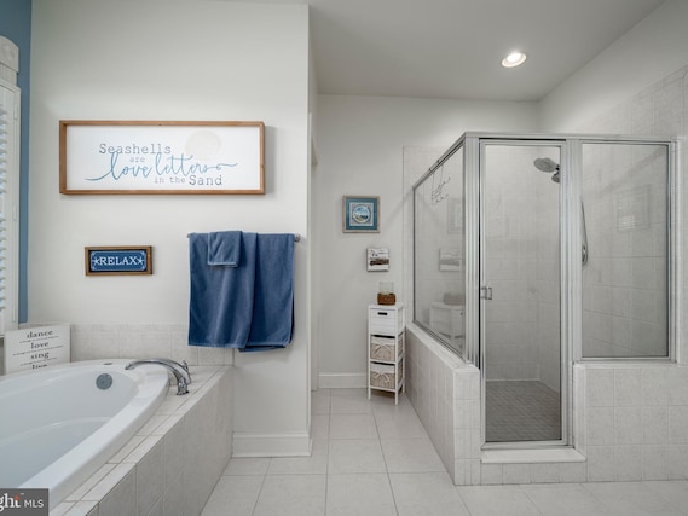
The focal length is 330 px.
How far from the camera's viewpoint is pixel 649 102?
1.94 m

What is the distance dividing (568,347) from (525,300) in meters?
0.34

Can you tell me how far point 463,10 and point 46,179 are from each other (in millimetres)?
2673

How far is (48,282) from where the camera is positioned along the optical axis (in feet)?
6.43

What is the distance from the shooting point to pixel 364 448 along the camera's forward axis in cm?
203

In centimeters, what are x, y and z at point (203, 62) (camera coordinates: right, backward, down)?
(-83, -198, -116)

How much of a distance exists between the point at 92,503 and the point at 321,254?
2338 mm

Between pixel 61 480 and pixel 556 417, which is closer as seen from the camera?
pixel 61 480

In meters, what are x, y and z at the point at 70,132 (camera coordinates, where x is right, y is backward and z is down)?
(-1.58, -1.95, -0.73)

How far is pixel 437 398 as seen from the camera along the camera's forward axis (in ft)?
6.54

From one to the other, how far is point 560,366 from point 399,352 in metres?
1.21

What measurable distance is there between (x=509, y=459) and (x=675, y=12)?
2607 mm

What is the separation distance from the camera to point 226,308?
188cm

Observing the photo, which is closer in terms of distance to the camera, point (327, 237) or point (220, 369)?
point (220, 369)

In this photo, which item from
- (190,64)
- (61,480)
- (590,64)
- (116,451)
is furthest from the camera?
(590,64)

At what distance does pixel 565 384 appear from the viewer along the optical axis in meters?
1.78

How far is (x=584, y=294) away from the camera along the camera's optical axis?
179 centimetres

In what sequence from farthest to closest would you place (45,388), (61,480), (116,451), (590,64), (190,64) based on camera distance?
(590,64) > (190,64) > (45,388) > (116,451) > (61,480)

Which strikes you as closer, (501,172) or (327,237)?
(501,172)

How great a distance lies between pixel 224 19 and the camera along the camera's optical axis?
6.45 ft

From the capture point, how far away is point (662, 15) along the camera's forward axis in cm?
187

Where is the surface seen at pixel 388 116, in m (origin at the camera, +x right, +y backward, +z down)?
(0.42, -3.08, -1.32)

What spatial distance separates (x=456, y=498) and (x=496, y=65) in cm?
292
